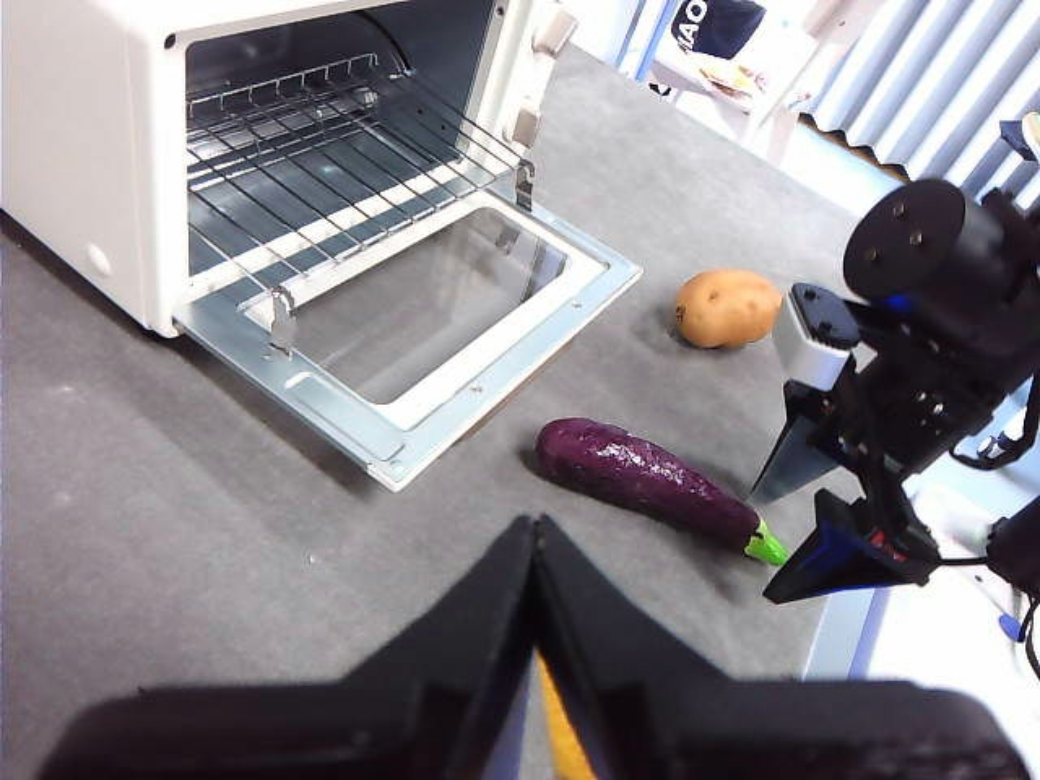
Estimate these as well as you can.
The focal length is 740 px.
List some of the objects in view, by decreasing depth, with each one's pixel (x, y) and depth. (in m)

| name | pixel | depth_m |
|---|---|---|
| yellow object | [725, 73] | 1.876 |
| white chair | [829, 28] | 1.663 |
| yellow object | [715, 307] | 0.568 |
| white toaster oven | [333, 200] | 0.547 |
| purple eggplant | [605, 462] | 0.441 |

